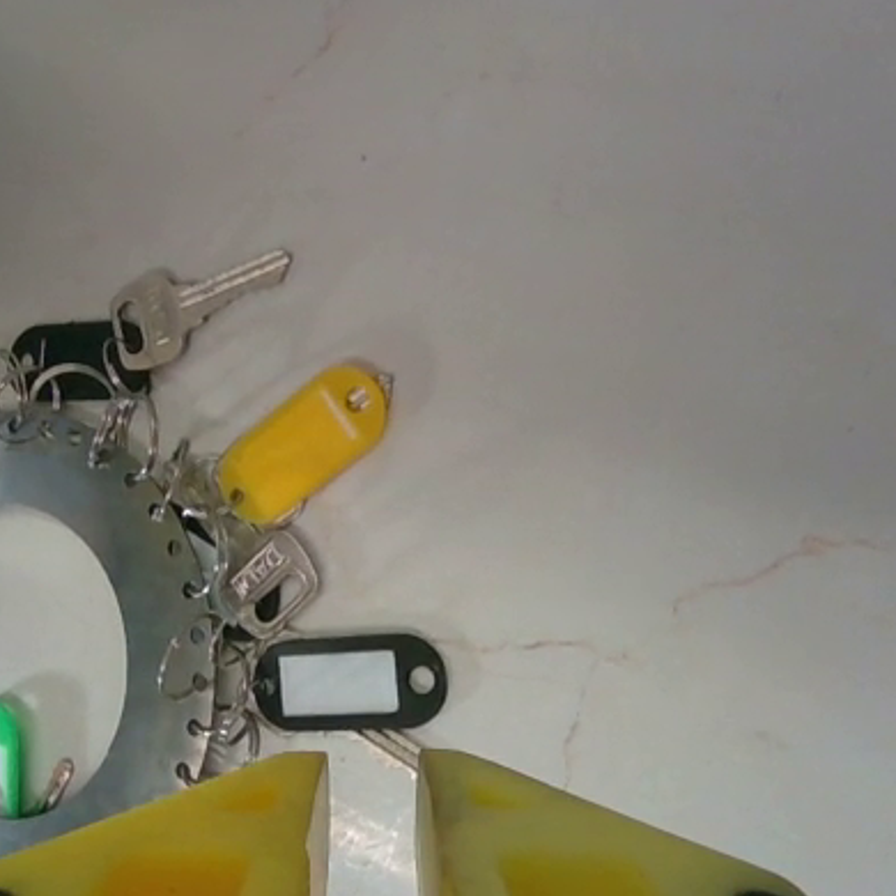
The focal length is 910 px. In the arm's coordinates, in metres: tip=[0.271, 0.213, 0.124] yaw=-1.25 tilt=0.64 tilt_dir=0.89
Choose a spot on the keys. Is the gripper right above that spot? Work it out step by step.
Keys: at (182, 309)
Where the gripper would land: (563, 659)
Error right in the image ≈ -0.098 m
Error up in the image ≈ 0.085 m
Image right, in the arm's axes = (cos(yaw), sin(yaw)) = (cos(-1.25), sin(-1.25)) = (0.315, -0.949)
Image up, in the arm's axes = (-sin(yaw), cos(yaw)) = (0.949, 0.315)
Move = error right × image right + error up × image up = -0.098 × (0.315, -0.949) + 0.085 × (0.949, 0.315) = (0.050, 0.120) m
Goal = tip + move = (0.271, 0.213) + (0.050, 0.120) = (0.321, 0.333) m
Length of the move = √(0.050² + 0.120²) = 0.130 m
Lined up (within 0.02 m)? 0.130 ≥ 0.02, so no
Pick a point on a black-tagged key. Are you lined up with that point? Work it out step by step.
Black-tagged key: at (348, 681)
Where the gripper would land: (563, 659)
Error right in the image ≈ -0.051 m
Error up in the image ≈ -0.007 m
Image right, in the arm's axes = (cos(yaw), sin(yaw)) = (cos(-1.25), sin(-1.25)) = (0.315, -0.949)
Image up, in the arm's axes = (-sin(yaw), cos(yaw)) = (0.949, 0.315)
Move = error right × image right + error up × image up = -0.051 × (0.315, -0.949) + (-0.007) × (0.949, 0.315) = (-0.023, 0.046) m
Goal = tip + move = (0.271, 0.213) + (-0.023, 0.046) = (0.248, 0.259) m
Length of the move = √((-0.023)² + 0.046²) = 0.051 m
Lined up (within 0.02 m)? 0.051 ≥ 0.02, so no
